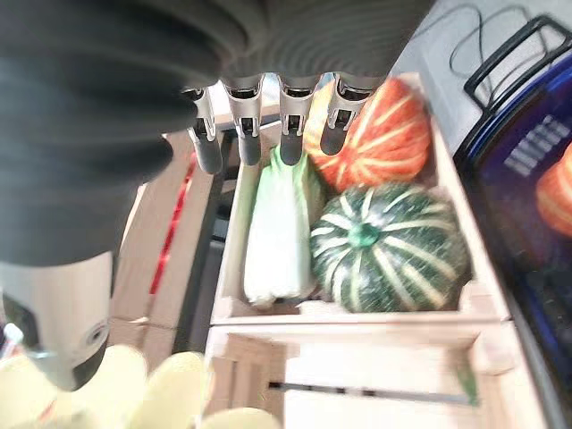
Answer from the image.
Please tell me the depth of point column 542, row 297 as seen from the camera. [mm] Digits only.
386
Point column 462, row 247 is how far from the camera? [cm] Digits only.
38.6
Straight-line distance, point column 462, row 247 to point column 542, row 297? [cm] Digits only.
12.9
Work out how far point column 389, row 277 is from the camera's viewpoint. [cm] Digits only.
39.7
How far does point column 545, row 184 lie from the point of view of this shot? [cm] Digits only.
45.0
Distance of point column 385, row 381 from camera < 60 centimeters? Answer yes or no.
yes
